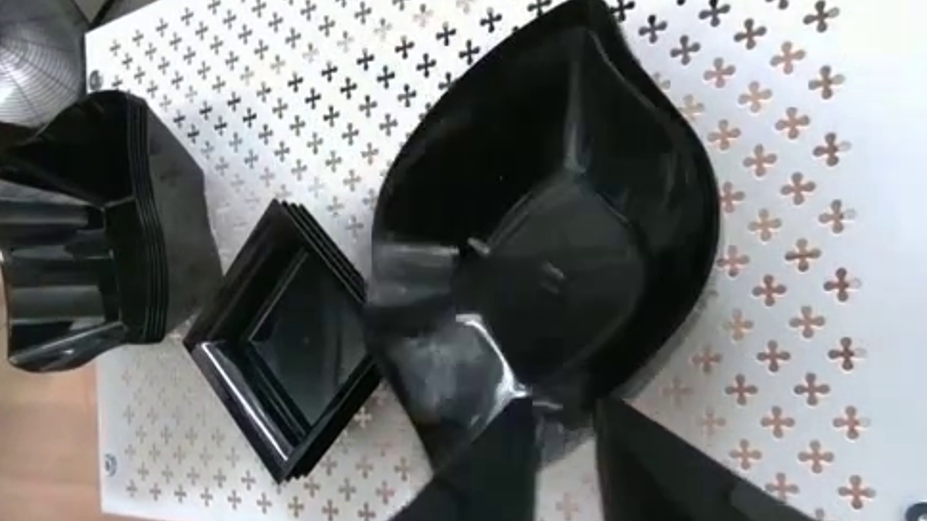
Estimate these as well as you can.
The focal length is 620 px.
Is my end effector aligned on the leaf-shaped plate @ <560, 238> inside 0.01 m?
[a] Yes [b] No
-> b
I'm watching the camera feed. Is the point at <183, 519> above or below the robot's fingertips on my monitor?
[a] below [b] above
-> a
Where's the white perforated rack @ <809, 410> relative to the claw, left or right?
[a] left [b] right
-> b
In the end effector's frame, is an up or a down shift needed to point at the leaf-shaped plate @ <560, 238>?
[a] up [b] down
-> a
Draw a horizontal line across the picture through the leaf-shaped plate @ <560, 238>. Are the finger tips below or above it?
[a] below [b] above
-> a
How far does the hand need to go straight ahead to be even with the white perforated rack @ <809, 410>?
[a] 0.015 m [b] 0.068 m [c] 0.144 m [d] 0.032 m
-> d
